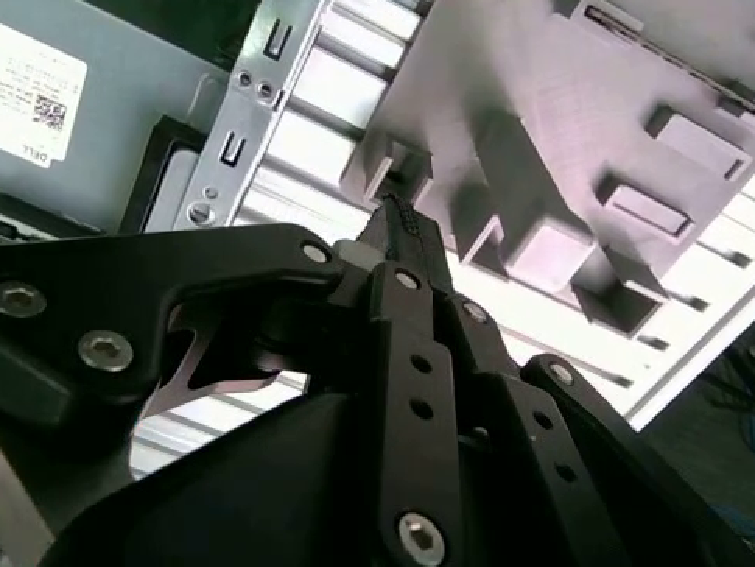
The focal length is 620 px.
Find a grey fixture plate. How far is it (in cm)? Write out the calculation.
Location: (494, 47)
Edge pixels: (428, 15), (743, 181)
Span in the image = √((743 − 428)² + (181 − 15)²) = 356 px
True span ≈ 20.6 cm
Distance from the camera = focal length × true span ÷ span in the image = 620 × 20.6 ÷ 356 = 35.9 cm
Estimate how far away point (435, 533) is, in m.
0.07
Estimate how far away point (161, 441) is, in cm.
49.9
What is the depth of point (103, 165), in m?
0.21
